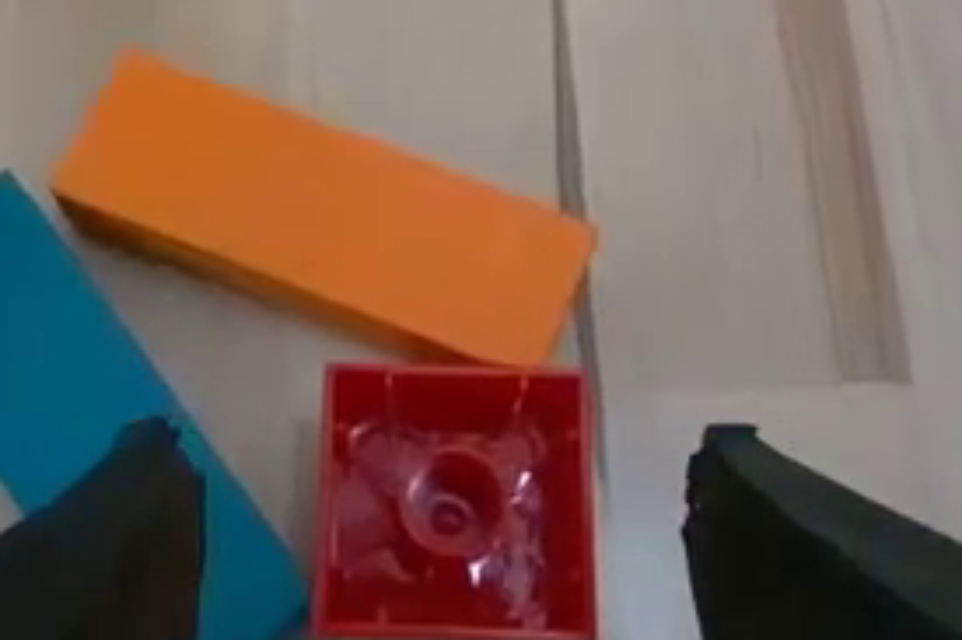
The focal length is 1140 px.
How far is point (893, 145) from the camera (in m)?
0.169
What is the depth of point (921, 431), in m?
0.155
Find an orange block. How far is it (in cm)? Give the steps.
Pixel: (208, 176)
Edge pixels: (83, 129), (563, 312)
Apparent size = √((563 - 83)² + (312 - 129)²) = 514 px
Actual size ≈ 7.0 cm
Distance from the camera = focal length · actual size / apparent size = 1140 · 7.0 / 514 = 15.5 cm
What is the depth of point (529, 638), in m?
0.126
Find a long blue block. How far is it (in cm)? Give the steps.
Pixel: (29, 351)
Edge pixels: (16, 498), (167, 390)
Apparent size = √((167 - 16)² + (498 - 390)²) = 186 px
Actual size ≈ 2.3 cm
Distance from the camera = focal length · actual size / apparent size = 1140 · 2.3 / 186 = 14.1 cm
